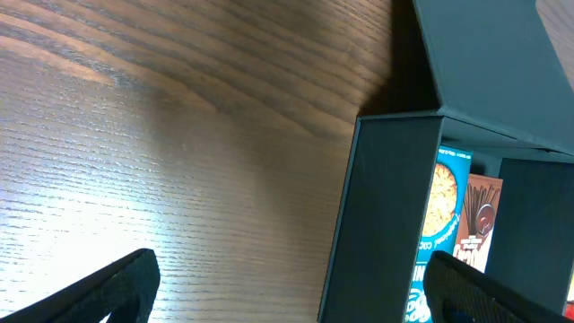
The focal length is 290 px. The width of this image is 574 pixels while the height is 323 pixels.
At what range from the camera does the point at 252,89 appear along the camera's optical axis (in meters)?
0.206

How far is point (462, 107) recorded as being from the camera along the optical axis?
0.583 ft

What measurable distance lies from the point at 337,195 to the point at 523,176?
0.203m

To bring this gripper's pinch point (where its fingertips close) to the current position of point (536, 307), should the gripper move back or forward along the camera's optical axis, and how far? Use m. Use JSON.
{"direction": "back", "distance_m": 0.035}

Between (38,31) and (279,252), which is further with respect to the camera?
(279,252)

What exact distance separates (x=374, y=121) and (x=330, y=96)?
0.039m

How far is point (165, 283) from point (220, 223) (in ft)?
0.176

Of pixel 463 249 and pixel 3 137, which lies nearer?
pixel 3 137

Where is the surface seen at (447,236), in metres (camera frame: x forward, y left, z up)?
(0.233, -0.127, -0.060)

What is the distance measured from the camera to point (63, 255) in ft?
0.565

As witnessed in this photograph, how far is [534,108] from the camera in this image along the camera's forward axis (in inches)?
8.65

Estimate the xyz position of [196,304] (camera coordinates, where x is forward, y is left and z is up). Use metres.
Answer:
(0.208, 0.067, -0.102)

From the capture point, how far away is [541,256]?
26.8 cm

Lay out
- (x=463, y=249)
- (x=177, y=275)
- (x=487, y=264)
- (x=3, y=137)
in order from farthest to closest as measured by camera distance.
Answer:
(x=487, y=264) → (x=463, y=249) → (x=177, y=275) → (x=3, y=137)

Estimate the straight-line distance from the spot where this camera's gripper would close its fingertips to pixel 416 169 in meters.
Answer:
0.124

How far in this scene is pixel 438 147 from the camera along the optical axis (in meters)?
0.174

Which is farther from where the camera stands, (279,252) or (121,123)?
(279,252)

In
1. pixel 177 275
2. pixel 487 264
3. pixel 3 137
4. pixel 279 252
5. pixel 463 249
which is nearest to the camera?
pixel 3 137

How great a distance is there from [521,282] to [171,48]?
36.4cm

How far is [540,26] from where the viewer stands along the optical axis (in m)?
0.289

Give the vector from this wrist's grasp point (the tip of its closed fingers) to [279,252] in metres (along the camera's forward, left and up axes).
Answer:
(0.133, 0.007, -0.037)

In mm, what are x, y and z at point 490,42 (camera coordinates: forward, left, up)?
(227, -158, 94)

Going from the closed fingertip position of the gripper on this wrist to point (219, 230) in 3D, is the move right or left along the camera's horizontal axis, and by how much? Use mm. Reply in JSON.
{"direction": "left", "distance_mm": 49}

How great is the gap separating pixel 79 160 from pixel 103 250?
5.8cm

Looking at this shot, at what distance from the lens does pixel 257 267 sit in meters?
0.223

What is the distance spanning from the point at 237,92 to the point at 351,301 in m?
0.175

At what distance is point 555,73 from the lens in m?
0.264
